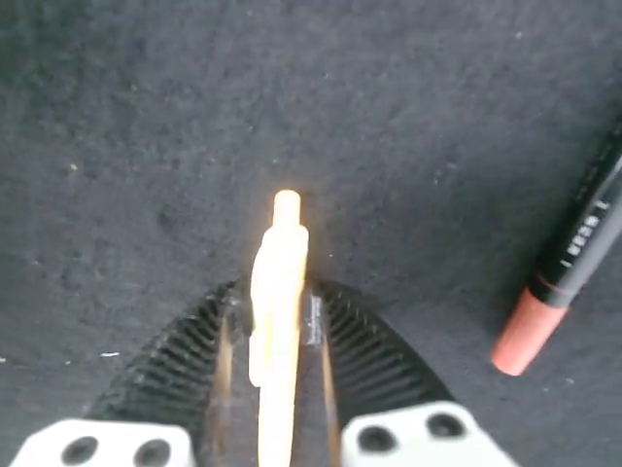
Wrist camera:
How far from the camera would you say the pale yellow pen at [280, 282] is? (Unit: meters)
About 0.12 meters
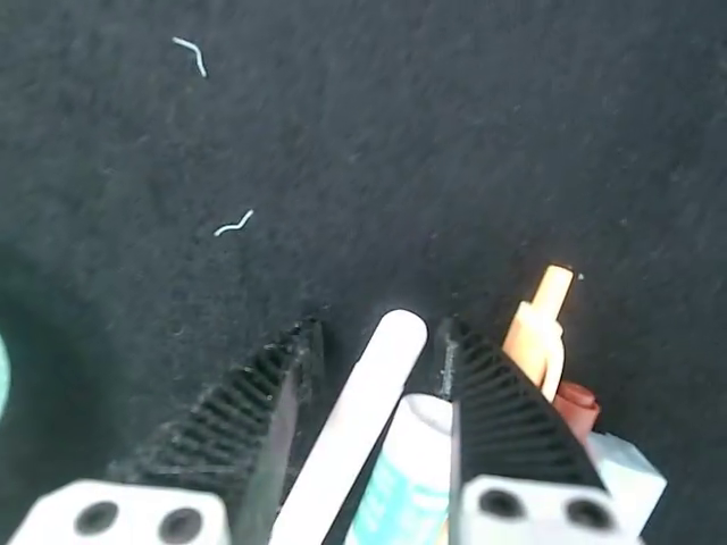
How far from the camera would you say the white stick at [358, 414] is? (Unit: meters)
About 0.12 meters
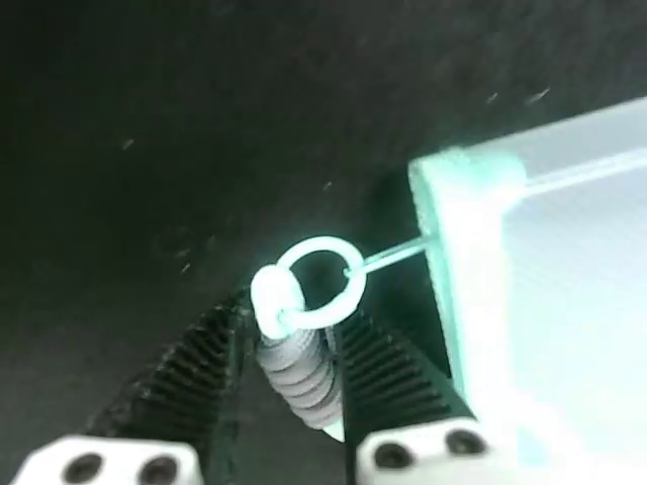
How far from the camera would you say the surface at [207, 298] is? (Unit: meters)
About 0.13 meters
